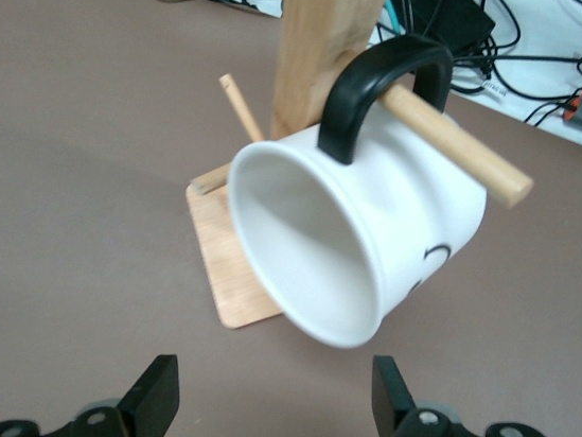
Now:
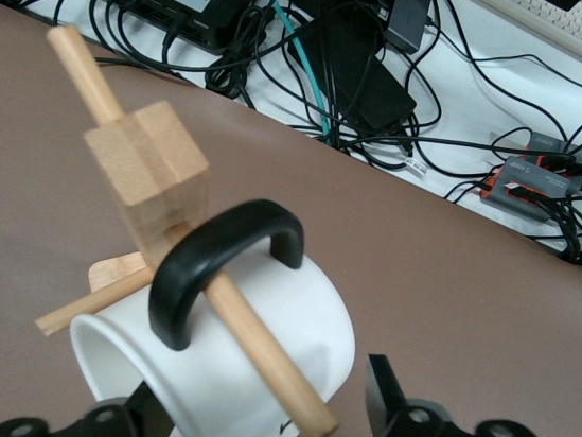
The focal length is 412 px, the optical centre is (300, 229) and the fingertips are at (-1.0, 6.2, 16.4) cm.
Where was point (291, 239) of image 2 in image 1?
[440, 74]
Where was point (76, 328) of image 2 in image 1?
[238, 167]
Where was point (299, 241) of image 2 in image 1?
[446, 78]
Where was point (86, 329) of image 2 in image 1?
[255, 157]
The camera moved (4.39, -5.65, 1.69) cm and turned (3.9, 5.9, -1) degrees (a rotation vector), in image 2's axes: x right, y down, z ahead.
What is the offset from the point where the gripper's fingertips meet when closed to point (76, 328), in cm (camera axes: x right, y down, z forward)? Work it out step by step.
Same point in image 1: (238, 167)
Lens distortion: small
Corrected for the turn = (238, 167) rotated by (-3.9, -5.9, 1) degrees = (195, 193)
Parallax in y = 193 - 328 = -135 px
Pixels from centre = 193 - 229 = -36 px
Depth = (focal length * move down - pixels from centre * move ahead) / parallax = (412 * (-5.65) - (-36) * 1.69) / (-135) = (-2327.8 - (-60.84)) / (-135) = -2266.96 / (-135) = 16.8 cm
Right of the camera = (x - centre x) * depth / focal length = (76 - 300) * 16.8 / 412 = -9.1 cm
Down from the camera = (y - centre y) * depth / focal length = (328 - 229) * 16.8 / 412 = 4.0 cm
Offset = (right, down, depth) - fingertips = (-9.1, 4.0, 16.8) - (-1.0, 6.2, 16.4) = (-8.1, -2.2, 0.4) cm
Between the fingers? no
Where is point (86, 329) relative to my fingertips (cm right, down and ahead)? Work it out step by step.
Same point in image 1: (255, 157)
Lens distortion: small
Corrected for the turn = (255, 157) rotated by (-3.9, -5.9, 1) degrees = (213, 184)
Parallax in y = 184 - 329 = -145 px
Pixels from centre = 184 - 229 = -45 px
Depth = (focal length * move down - pixels from centre * move ahead) / parallax = (412 * (-5.65) - (-45) * 1.69) / (-145) = (-2327.8 - (-76.05)) / (-145) = -2251.75 / (-145) = 15.5 cm
Right of the camera = (x - centre x) * depth / focal length = (86 - 300) * 15.5 / 412 = -8.1 cm
Down from the camera = (y - centre y) * depth / focal length = (329 - 229) * 15.5 / 412 = 3.8 cm
Offset = (right, down, depth) - fingertips = (-8.1, 3.8, 15.5) - (-1.0, 6.2, 16.4) = (-7.1, -2.4, -0.9) cm
Between the fingers? no
